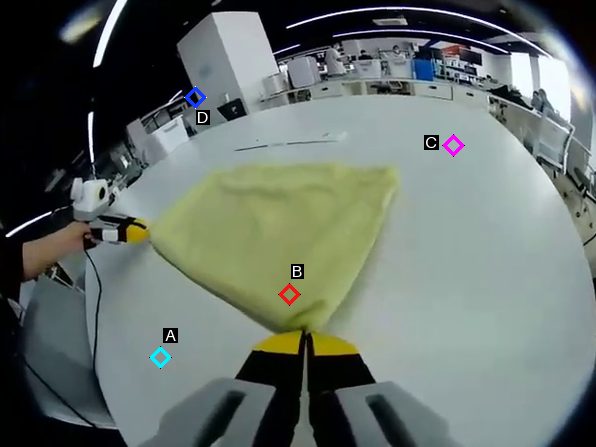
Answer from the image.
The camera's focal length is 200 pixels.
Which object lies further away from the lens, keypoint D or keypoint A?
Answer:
keypoint D
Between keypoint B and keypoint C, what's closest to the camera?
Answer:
keypoint B
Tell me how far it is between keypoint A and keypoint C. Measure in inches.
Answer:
19.8 inches
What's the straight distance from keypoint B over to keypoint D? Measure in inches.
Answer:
138.3 inches
